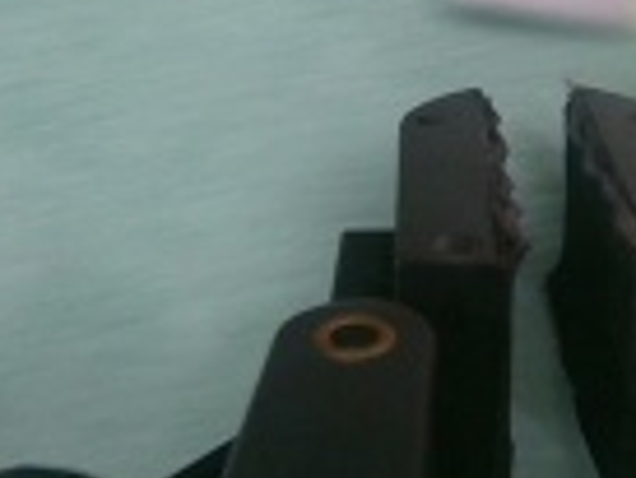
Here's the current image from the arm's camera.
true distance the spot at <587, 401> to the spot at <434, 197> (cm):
2.3
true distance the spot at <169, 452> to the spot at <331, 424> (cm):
3.4
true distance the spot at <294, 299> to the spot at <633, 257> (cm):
3.4
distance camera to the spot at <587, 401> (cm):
8.7
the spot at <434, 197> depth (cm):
8.2
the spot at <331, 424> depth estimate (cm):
6.4
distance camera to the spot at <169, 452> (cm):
9.4
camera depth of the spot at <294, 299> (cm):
9.7
